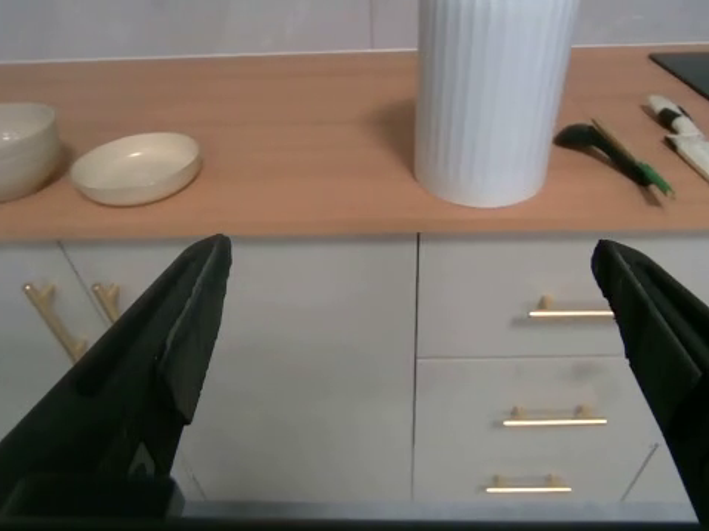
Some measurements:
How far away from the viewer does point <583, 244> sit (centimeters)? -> The camera is 48.4 centimeters from point <583, 244>.
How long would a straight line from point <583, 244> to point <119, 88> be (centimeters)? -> 74.9 centimeters
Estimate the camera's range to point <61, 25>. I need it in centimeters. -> It's about 91.3 centimeters away.
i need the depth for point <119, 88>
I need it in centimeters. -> It's 80.9 centimeters away.
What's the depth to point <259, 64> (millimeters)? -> Depth: 864 millimeters.
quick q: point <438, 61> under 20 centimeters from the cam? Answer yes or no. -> no
